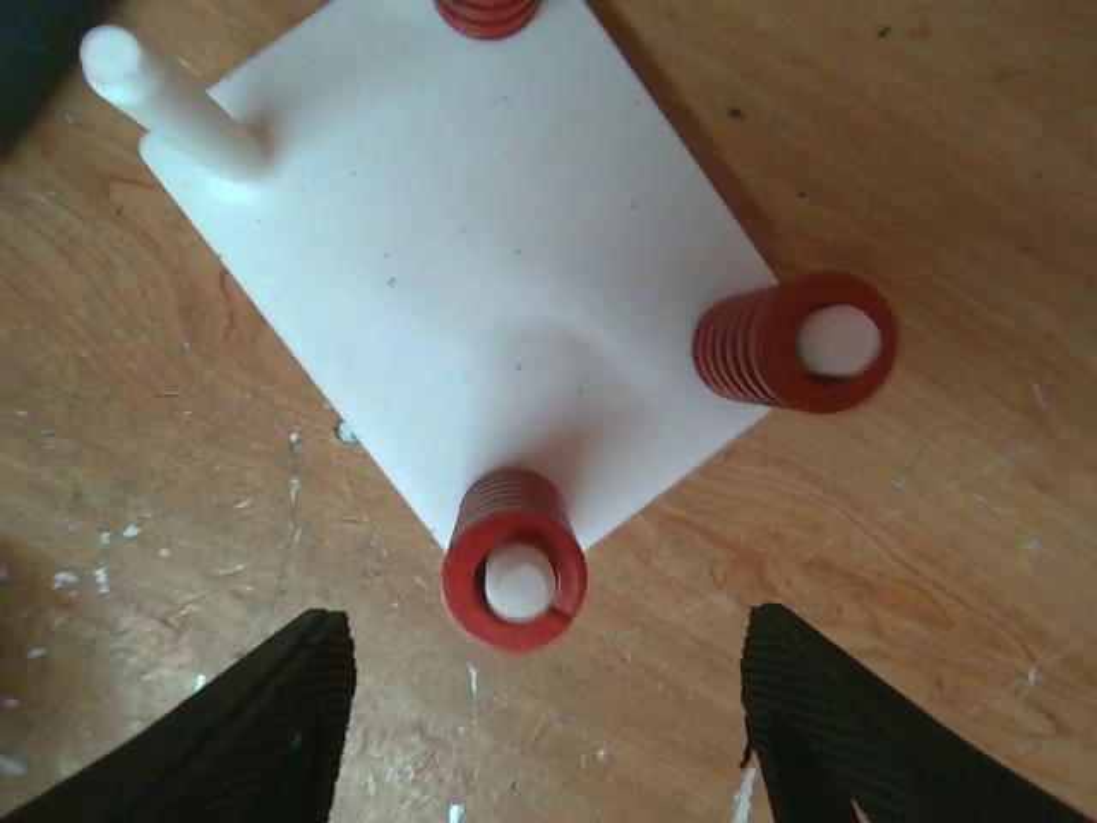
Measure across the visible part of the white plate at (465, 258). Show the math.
Real size ≈ 11.9 cm
Opposite edges: (315, 382), (662, 117)
Size in pixels = √((662 − 315)² + (382 − 117)²) = 437 px
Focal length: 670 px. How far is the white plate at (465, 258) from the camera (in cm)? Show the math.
Distance = focal length × real size ÷ size in pixels = 670 × 11.9 ÷ 437 = 18.2 cm
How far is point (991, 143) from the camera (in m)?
0.20
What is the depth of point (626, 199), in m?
0.18
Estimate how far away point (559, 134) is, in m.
0.18
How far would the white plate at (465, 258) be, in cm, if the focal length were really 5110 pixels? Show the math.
Distance = focal length × real size ÷ size in pixels = 5110 × 11.9 ÷ 437 = 139.2 cm
